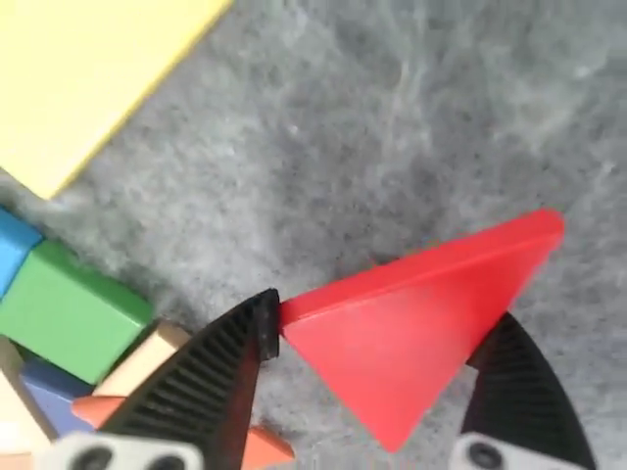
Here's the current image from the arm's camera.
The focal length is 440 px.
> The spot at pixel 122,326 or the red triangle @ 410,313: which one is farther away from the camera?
the spot at pixel 122,326
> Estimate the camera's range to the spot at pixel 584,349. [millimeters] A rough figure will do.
135 millimeters
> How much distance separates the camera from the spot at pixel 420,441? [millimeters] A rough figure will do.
159 millimeters
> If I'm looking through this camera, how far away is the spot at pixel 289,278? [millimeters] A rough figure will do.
129 millimeters
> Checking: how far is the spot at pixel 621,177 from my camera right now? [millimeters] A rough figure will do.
108 millimeters
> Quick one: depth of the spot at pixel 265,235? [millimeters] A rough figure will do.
123 millimeters
